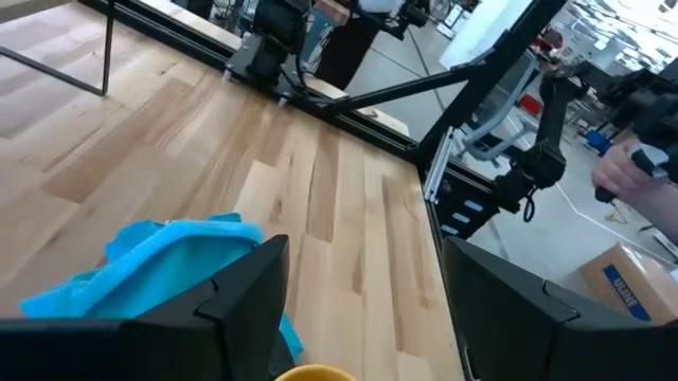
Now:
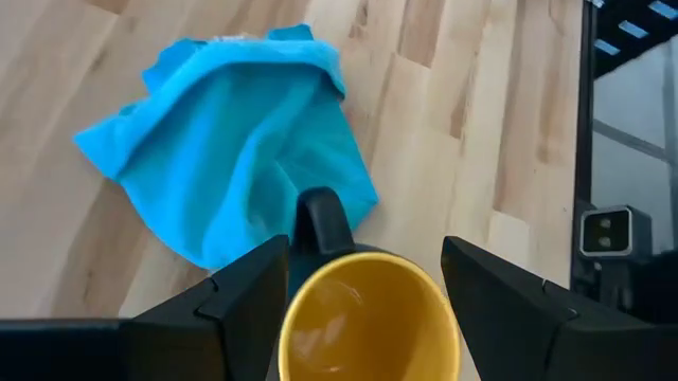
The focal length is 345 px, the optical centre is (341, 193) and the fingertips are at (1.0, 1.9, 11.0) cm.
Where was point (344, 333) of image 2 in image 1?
out of view
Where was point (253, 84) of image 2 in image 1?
[203, 251]
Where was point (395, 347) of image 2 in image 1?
out of view
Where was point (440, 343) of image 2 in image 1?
out of view
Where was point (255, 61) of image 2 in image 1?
[208, 234]
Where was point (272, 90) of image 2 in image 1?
[216, 256]
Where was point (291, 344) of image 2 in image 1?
out of view
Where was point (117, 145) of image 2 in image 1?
[72, 305]
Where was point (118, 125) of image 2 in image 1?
[76, 288]
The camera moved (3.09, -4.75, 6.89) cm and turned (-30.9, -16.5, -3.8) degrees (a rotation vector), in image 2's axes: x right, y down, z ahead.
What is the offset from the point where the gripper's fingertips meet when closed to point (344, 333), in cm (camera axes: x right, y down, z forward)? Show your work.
Match in image 1: out of view, so can't triangulate
Depth ≈ 24.7 cm
Right of the camera = (x − centre x) × depth ÷ focal length = (344 − 341) × 24.7 ÷ 345 = 0.2 cm
Down from the camera = (y − centre y) × depth ÷ focal length = (333 − 193) × 24.7 ÷ 345 = 10.0 cm
Offset = (right, down, depth) − fingertips = (0.2, 10.0, 24.7) − (1.0, 1.9, 11.0) = (-0.8, 8.1, 13.7) cm
Would the fingertips close on that exact spot? no
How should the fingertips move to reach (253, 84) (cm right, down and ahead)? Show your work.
Match in image 1: (203, 251)
Lens distortion: small
Without the rotation = (203, 251) rotated by (30.9, 16.5, 3.8) degrees = (309, 53)
Disparity in x = 309 − 253 = 56 px
Pixels from centre = 309 − 341 = -32 px
Depth = (focal length × move right − pixels from centre × move ahead) ÷ disparity = (345 × 3.09 − (-32) × 6.89) ÷ 56 = (1066.05 − (-220.48)) ÷ 56 = 1286.53 ÷ 56 = 23.0 cm
Right of the camera = (x − centre x) × depth ÷ focal length = (253 − 341) × 23.0 ÷ 345 = -5.9 cm
Down from the camera = (y − centre y) × depth ÷ focal length = (84 − 193) × 23.0 ÷ 345 = -7.3 cm
Offset = (right, down, depth) − fingertips = (-5.9, -7.3, 23.0) − (1.0, 1.9, 11.0) = (-6.9, -9.2, 12.0) cm
Would the fingertips close on that exact spot? no
